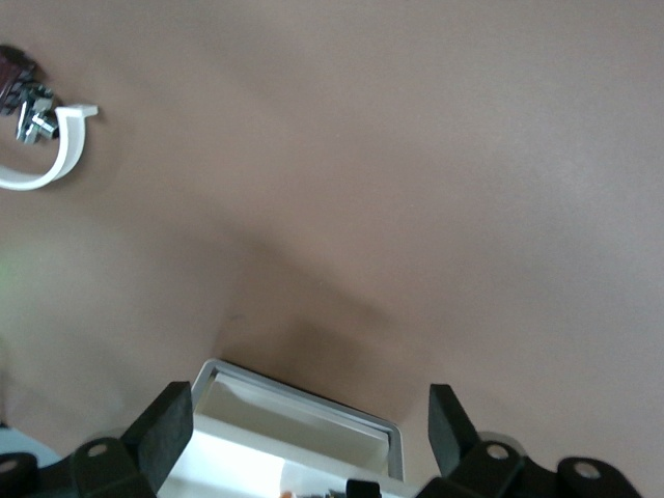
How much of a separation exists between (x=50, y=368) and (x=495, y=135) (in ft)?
2.19

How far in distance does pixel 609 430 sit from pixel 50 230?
2.420ft

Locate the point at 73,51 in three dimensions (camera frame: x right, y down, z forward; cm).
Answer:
(-24.0, -18.5, 36.4)

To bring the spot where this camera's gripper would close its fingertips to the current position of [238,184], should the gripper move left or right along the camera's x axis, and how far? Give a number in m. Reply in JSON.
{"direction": "left", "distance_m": 0.089}

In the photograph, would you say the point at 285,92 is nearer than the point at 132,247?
Yes

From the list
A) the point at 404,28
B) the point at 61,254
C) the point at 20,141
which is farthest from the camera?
the point at 61,254

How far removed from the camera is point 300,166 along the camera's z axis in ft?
1.29

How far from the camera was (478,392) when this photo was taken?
0.51m

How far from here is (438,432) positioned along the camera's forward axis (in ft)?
0.46

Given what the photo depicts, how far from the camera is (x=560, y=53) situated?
0.32m

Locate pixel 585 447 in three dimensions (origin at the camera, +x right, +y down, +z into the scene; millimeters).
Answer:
(338, 263, 539)

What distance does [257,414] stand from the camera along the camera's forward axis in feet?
1.76

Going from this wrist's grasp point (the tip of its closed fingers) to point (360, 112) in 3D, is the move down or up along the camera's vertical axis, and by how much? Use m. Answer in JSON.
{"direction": "up", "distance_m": 0.189}

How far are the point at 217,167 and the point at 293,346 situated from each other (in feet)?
0.79

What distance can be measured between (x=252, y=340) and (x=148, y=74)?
1.052 ft

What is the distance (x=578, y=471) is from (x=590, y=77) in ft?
1.11

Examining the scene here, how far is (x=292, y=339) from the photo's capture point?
506 mm

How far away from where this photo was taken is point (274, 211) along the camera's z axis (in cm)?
42.0

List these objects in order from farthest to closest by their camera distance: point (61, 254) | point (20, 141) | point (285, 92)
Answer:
point (61, 254), point (20, 141), point (285, 92)

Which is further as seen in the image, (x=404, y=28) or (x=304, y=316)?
(x=304, y=316)

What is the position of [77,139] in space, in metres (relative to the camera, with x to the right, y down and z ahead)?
(-0.256, -0.113, 0.396)

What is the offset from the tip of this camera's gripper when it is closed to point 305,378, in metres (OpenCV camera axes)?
(-0.029, 0.104, 0.373)

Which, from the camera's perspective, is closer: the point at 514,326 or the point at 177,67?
the point at 177,67

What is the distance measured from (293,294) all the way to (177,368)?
22.2 centimetres

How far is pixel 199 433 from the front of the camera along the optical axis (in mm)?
450

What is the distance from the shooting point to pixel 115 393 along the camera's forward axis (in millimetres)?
598

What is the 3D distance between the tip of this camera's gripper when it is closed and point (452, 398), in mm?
59
